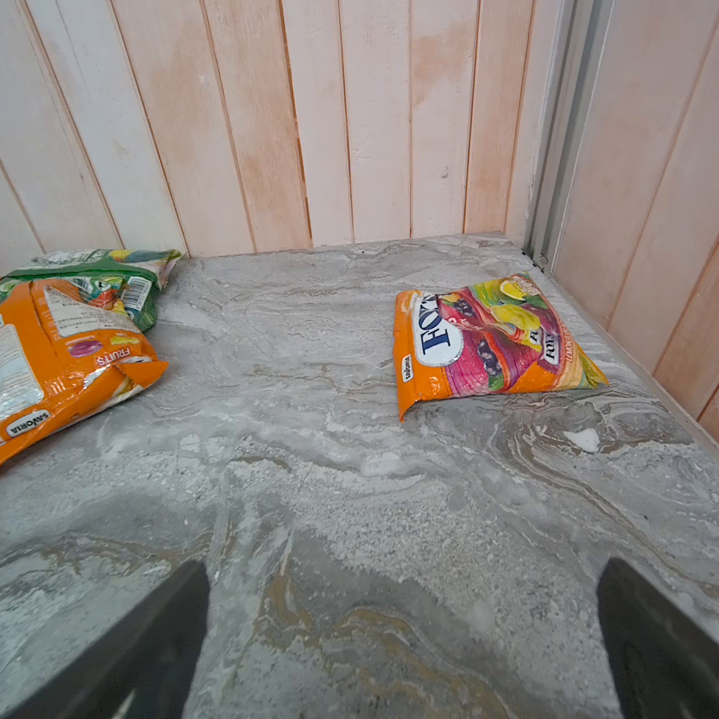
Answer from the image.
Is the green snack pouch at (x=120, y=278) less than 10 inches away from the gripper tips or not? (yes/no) no
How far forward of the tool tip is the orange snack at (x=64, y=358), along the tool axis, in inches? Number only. 6.8
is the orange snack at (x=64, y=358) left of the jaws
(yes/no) yes
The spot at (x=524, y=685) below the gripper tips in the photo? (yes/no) yes
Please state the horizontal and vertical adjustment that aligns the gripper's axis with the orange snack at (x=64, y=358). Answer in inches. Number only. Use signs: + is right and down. (-9.0, 1.3)
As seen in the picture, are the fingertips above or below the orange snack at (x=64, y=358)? below
